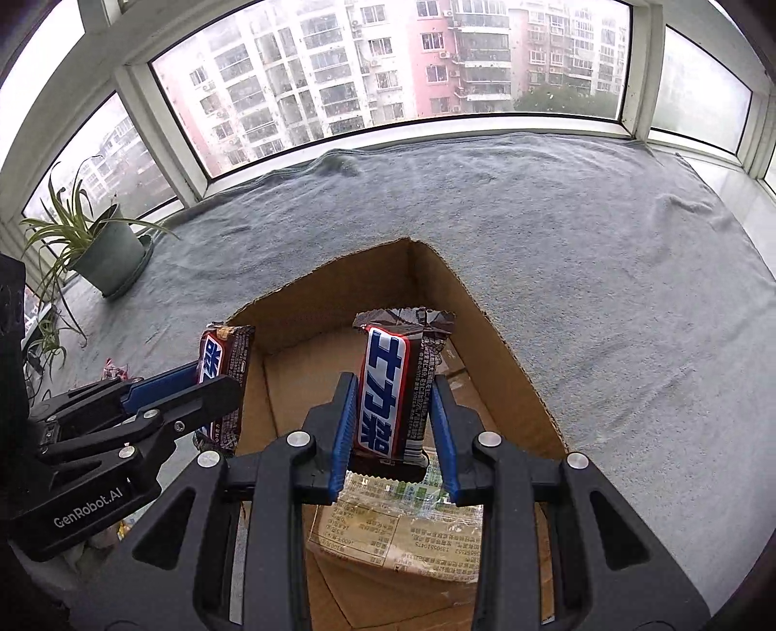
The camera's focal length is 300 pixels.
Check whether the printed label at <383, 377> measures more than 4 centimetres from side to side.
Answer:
Nope.
